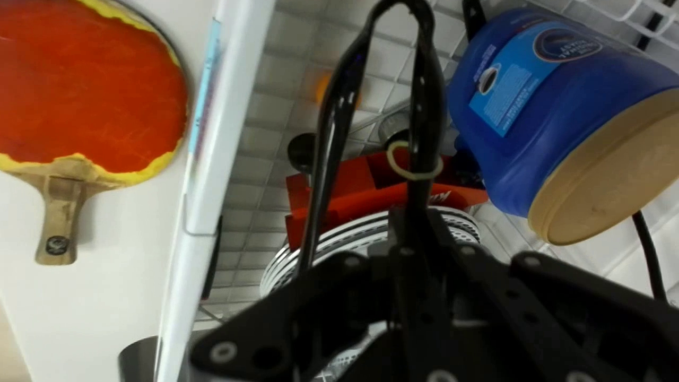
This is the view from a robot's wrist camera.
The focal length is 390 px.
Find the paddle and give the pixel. 95,79
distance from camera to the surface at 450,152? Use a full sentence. The camera is separated from the surface at 450,152 by 38.6 centimeters.
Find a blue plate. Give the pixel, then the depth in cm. I can't find the blue plate in this picture.
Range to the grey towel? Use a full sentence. There isn't a grey towel in this view.
